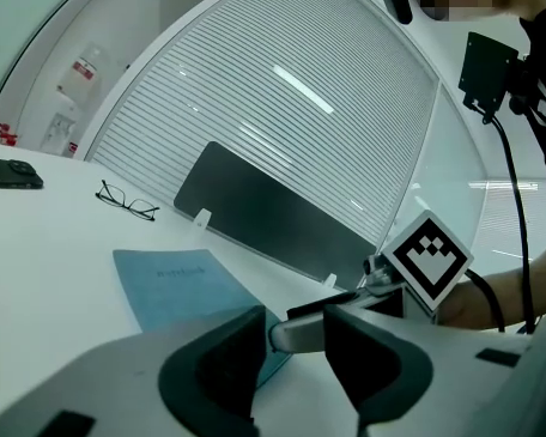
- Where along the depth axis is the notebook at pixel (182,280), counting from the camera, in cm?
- Estimated at 21.4 centimetres.
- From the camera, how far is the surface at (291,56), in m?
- Looks like 0.584 metres.
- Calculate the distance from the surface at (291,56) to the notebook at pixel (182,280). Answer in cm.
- Close to 84.2 centimetres.
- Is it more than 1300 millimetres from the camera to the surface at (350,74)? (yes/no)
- no
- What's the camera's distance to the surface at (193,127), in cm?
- It's 55.2 centimetres away.
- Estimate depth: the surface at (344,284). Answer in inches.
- 27.9 inches from the camera.
